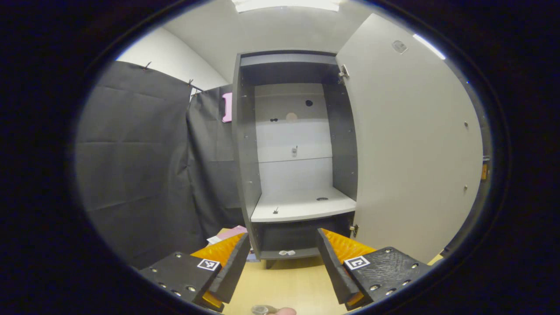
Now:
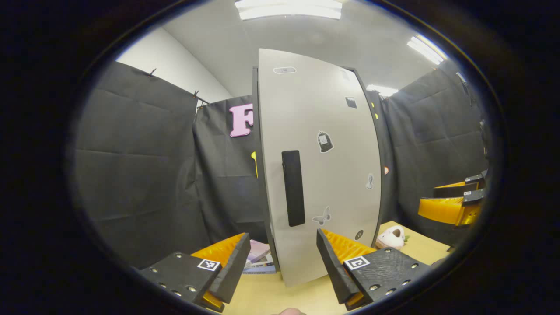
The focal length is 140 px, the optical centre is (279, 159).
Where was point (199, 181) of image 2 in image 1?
[191, 166]
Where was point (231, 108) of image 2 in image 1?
[224, 95]
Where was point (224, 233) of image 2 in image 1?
[214, 219]
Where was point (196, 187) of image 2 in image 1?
[188, 173]
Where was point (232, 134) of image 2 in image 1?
[224, 119]
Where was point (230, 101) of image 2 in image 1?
[223, 88]
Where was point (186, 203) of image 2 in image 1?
[178, 188]
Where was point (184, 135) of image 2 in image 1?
[177, 122]
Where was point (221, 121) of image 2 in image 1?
[214, 107]
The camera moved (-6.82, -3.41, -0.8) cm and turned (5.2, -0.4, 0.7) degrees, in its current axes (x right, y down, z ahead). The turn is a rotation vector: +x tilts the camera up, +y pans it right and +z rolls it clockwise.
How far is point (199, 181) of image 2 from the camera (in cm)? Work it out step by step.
In image 1: (191, 166)
Lens distortion: too large to triangulate
Depth ≈ 101.8 cm
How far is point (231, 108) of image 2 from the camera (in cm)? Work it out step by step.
In image 1: (224, 95)
Lens distortion: too large to triangulate
Depth ≈ 126.0 cm
